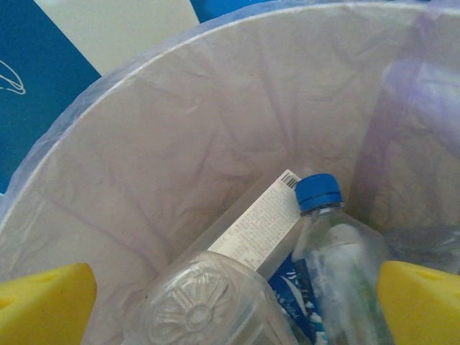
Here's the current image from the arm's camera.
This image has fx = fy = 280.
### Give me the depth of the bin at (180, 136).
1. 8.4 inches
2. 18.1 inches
1

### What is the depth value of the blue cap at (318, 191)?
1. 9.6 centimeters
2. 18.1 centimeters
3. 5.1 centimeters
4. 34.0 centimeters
2

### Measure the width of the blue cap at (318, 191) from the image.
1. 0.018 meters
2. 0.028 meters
2

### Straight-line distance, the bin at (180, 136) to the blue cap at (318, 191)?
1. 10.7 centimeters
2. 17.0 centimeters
1

